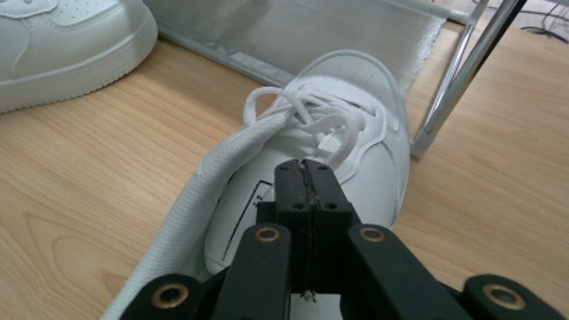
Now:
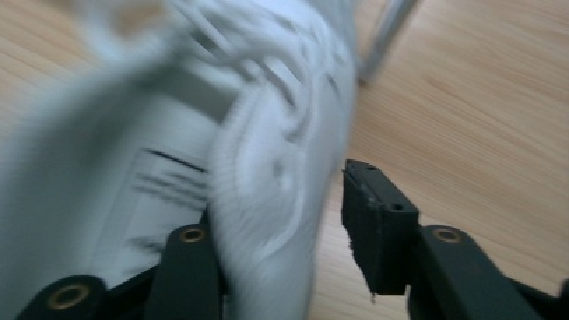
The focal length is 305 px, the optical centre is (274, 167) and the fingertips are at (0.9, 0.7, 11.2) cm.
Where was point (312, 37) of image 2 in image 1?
[373, 114]
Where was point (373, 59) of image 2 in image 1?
[426, 140]
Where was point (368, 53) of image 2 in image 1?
[420, 135]
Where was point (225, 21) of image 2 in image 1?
[313, 106]
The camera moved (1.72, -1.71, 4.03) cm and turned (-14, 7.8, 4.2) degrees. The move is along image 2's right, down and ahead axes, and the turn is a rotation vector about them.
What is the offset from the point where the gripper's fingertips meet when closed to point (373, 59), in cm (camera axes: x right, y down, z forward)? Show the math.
Match in image 1: (426, 140)
Lens distortion: small
Corrected for the turn = (426, 140) rotated by (14, -7.8, -4.2) degrees = (379, 56)
Shift in x = 379 - 373 = 6 px, too small to triangulate
Estimated depth: about 19.6 cm
Right of the camera = (x - centre x) * depth / focal length = (373 - 274) * 19.6 / 305 = 6.4 cm
Down from the camera = (y - centre y) * depth / focal length = (59 - 167) * 19.6 / 305 = -6.9 cm
From the fingertips = (right, down, depth) - fingertips = (6.4, -6.9, 19.6) - (0.9, 0.7, 11.2) = (5.5, -7.6, 8.4) cm
Would closing now pinch that exact spot? no
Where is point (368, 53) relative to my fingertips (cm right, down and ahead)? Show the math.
Match in image 1: (420, 135)
Lens distortion: small
Corrected for the turn = (420, 135) rotated by (14, -7.8, -4.2) degrees = (373, 51)
Shift in x = 373 - 368 = 5 px, too small to triangulate
Estimated depth: about 19.5 cm
Right of the camera = (x - centre x) * depth / focal length = (368 - 274) * 19.5 / 305 = 6.0 cm
Down from the camera = (y - centre y) * depth / focal length = (53 - 167) * 19.5 / 305 = -7.3 cm
From the fingertips = (right, down, depth) - fingertips = (6.0, -7.3, 19.5) - (0.9, 0.7, 11.2) = (5.1, -8.0, 8.3) cm
Would closing now pinch that exact spot? no
